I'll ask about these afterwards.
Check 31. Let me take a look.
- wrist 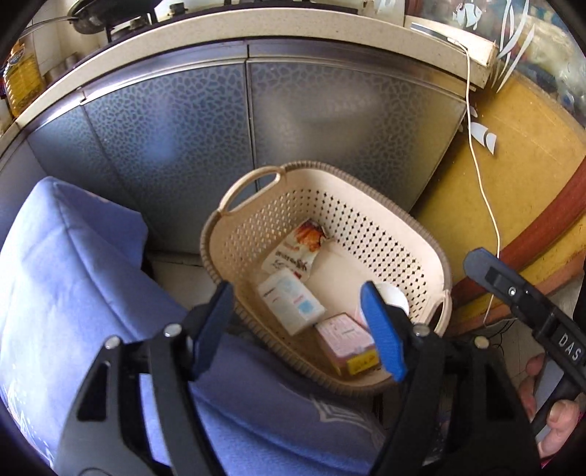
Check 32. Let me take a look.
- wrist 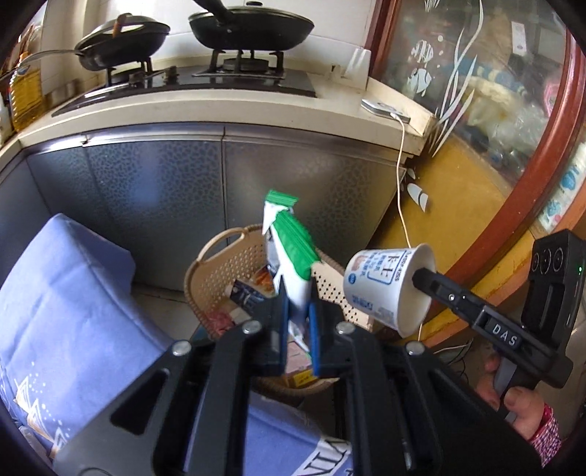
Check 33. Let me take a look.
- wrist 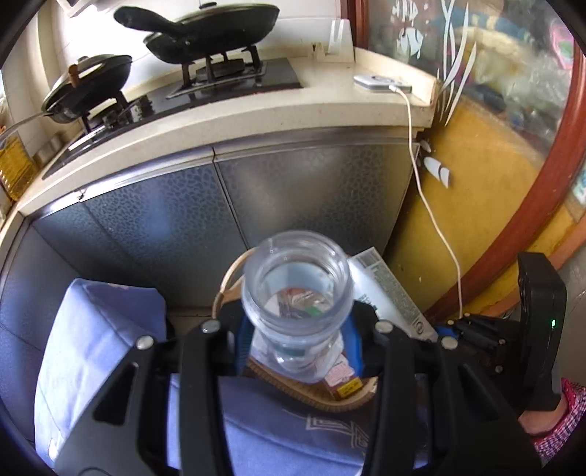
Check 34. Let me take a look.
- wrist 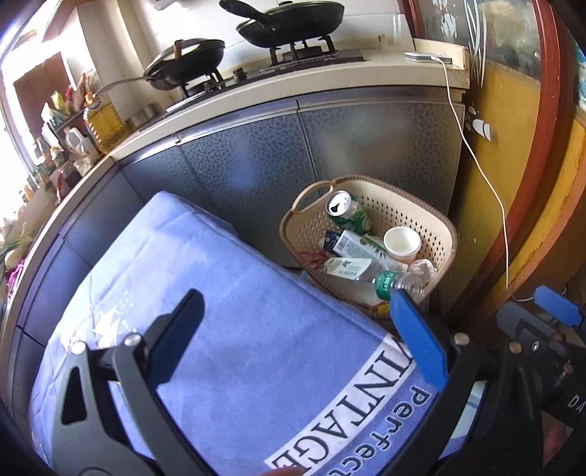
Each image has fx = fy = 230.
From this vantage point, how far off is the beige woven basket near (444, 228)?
about 32.0 centimetres
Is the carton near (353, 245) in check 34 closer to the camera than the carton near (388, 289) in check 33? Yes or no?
no
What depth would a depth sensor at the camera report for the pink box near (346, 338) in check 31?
about 25.6 centimetres
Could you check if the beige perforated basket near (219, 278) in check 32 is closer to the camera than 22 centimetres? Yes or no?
no
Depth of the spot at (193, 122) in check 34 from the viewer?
about 48.2 centimetres
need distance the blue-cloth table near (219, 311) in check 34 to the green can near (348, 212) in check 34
about 29.8 centimetres
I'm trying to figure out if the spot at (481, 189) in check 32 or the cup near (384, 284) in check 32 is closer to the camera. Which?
the cup near (384, 284) in check 32
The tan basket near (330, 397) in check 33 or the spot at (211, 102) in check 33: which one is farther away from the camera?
the spot at (211, 102) in check 33
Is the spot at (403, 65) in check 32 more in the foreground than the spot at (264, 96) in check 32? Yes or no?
no
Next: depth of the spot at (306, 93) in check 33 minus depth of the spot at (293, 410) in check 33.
about 7.7 centimetres
